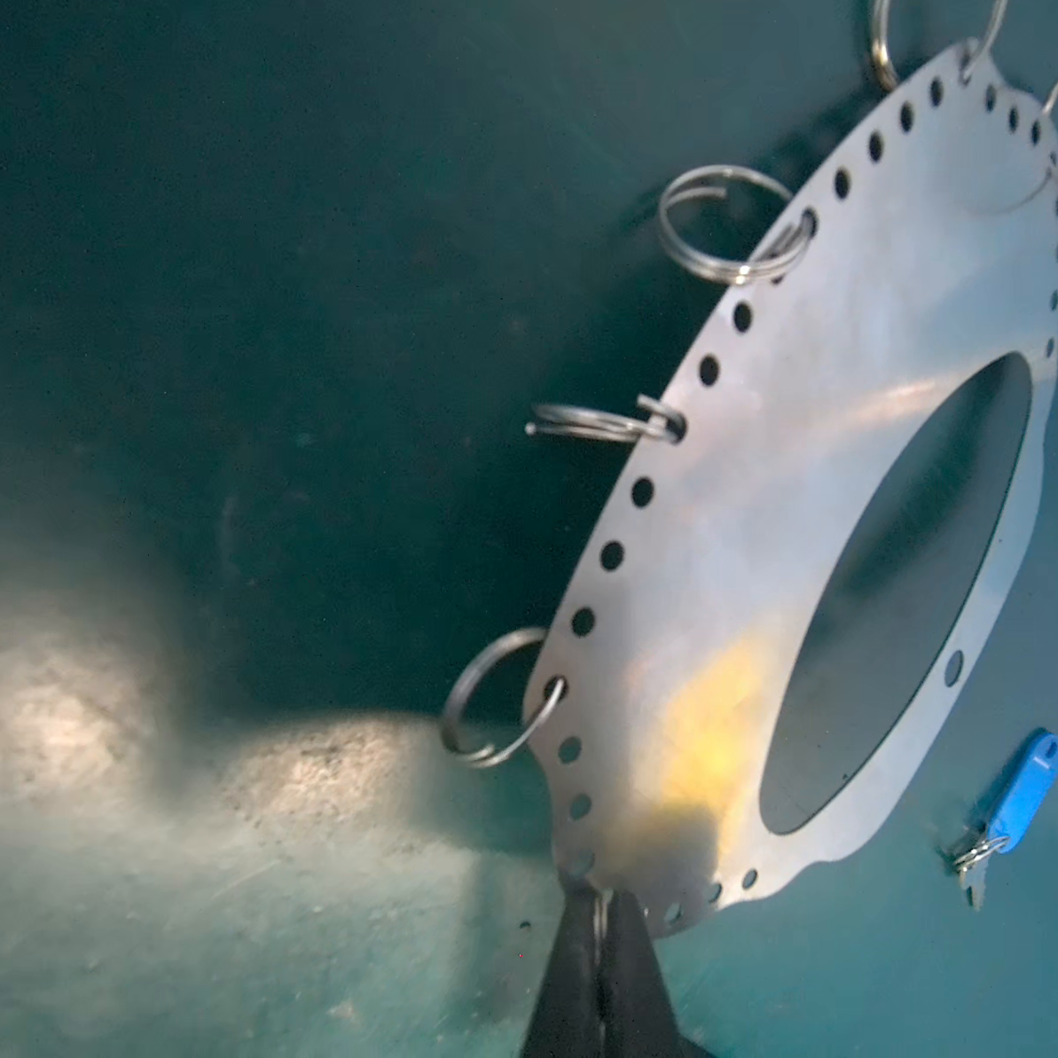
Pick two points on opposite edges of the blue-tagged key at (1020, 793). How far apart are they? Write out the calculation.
Actual size: about 7.0 cm
Endpoints: (964, 889), (1056, 734)
Size in the image = sqrt((1056 - 964)^2 + (889 - 734)^2) = 180 px
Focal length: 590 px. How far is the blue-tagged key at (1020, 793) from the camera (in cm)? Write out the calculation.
Distance = focal length * actual size / size in the image = 590 * 7.0 / 180 = 22.9 cm
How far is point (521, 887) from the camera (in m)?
0.132
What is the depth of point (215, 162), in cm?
6.9
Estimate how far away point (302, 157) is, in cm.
7.2
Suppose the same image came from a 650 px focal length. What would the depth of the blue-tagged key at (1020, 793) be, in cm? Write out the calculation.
Distance = focal length * actual size / size in the image = 650 * 7.0 / 180 = 25.3 cm
